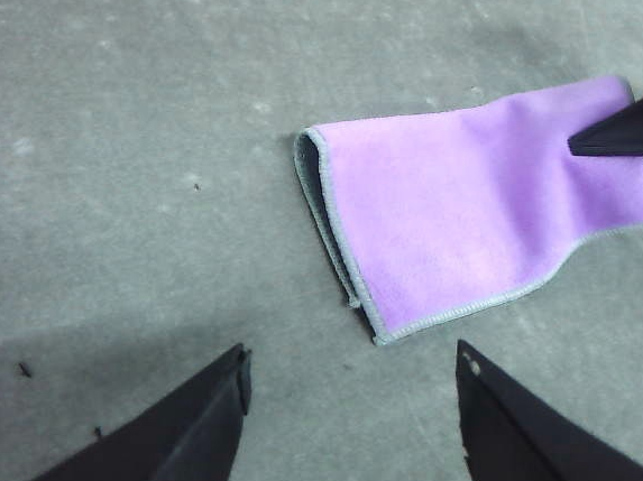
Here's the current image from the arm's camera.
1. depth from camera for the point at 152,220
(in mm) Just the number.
260
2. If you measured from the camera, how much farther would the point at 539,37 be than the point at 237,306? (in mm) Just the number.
194
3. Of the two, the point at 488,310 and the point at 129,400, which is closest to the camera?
point at 129,400
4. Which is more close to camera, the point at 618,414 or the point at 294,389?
point at 294,389
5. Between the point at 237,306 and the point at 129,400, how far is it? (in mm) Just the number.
62
